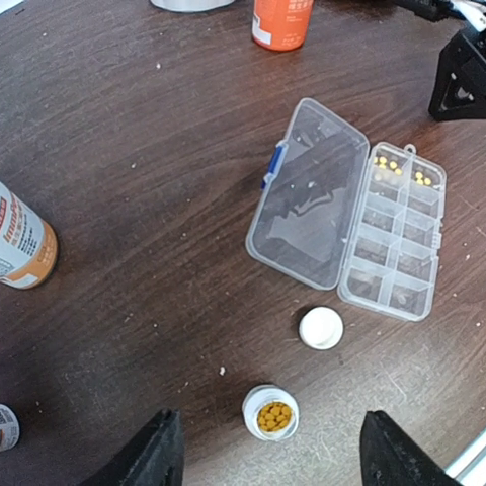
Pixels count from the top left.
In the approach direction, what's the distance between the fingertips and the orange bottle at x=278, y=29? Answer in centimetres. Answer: 26.5
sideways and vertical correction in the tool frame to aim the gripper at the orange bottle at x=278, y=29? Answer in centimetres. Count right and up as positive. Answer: (0.5, 16.3)
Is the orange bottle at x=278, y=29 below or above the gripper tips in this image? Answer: above
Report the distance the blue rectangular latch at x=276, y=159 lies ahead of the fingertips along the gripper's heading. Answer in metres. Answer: 0.153
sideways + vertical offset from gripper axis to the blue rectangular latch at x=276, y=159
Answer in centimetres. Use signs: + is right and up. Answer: (0.2, 5.4)
